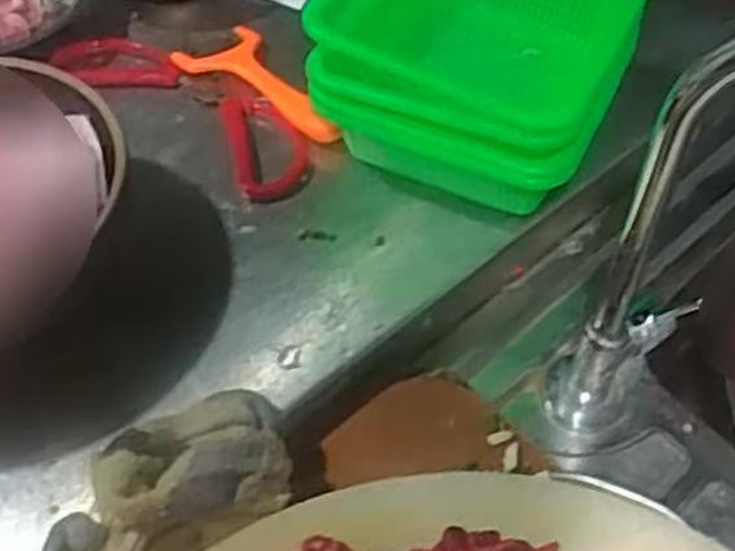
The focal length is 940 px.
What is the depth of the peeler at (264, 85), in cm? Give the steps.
Edges: (169, 53), (337, 141)
Physical size ≈ 13.5 cm
Size in pixels = sqrt((337 - 169)^2 + (141 - 53)^2) = 190 px
Distance = focal length * physical size / size in pixels = 940 * 13.5 / 190 = 66.8 cm
